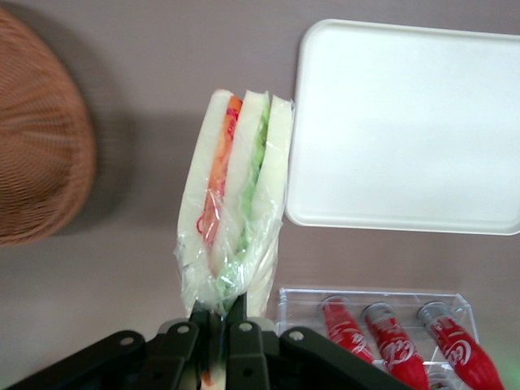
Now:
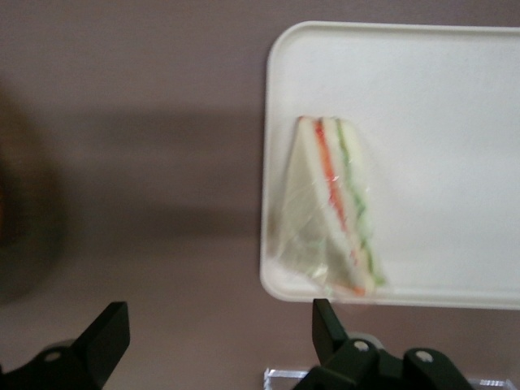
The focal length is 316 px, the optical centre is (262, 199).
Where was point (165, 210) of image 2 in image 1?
hidden
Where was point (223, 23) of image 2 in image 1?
[271, 17]
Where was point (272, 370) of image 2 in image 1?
[287, 287]
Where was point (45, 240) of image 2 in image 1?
[120, 178]
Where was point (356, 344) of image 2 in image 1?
on the gripper
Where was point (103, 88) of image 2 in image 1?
[180, 60]
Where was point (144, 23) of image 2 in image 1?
[215, 14]
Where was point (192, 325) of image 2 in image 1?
hidden
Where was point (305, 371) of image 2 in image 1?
[312, 288]
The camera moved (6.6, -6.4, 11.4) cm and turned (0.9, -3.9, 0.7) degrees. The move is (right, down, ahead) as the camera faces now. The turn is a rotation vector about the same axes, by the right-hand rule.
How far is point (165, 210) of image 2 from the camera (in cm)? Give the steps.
In image 1: hidden, so can't triangulate
Depth by eye ≈ 32.2 cm
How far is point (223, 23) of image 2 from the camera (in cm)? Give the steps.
In image 1: (271, 17)
Lens distortion: small
Without the rotation = (271, 17) rotated by (-0.9, 3.9, -0.7) degrees = (290, 23)
Shift in x = 290 - 223 = 67 px
Pixels from centre = 290 - 262 = 28 px
Depth = (focal length × move right - pixels from centre × move ahead) / shift = (316 × 6.6 - 28 × 11.4) / 67 = (2085.6 - 319.2) / 67 = 1766.4 / 67 = 26.4 cm
